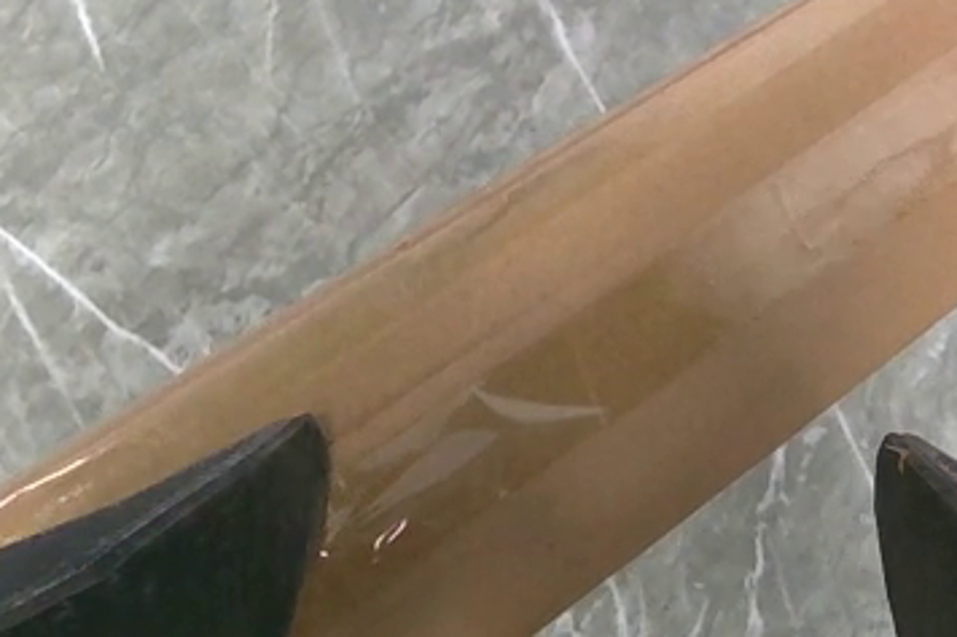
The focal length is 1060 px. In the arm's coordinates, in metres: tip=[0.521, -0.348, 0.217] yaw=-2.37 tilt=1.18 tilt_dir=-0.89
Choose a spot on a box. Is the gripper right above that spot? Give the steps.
Box: at (665, 323)
Where the gripper would land: (582, 461)
Offset right in the image ≈ 0.012 m
Offset up in the image ≈ 0.023 m
Image right, in the arm's axes = (cos(yaw), sin(yaw)) = (cos(-2.37), sin(-2.37)) = (-0.717, -0.697)
Image up, in the arm's axes = (-sin(yaw), cos(yaw)) = (0.697, -0.717)
Move = offset right × image right + offset up × image up = 0.012 × (-0.717, -0.697) + 0.023 × (0.697, -0.717) = (0.007, -0.025) m
New position = tip + move = (0.521, -0.348) + (0.007, -0.025) = (0.528, -0.373) m
Length of the move = √(0.007² + (-0.025)²) = 0.026 m
Lined up (within 0.02 m)? 0.026 ≥ 0.02, so no
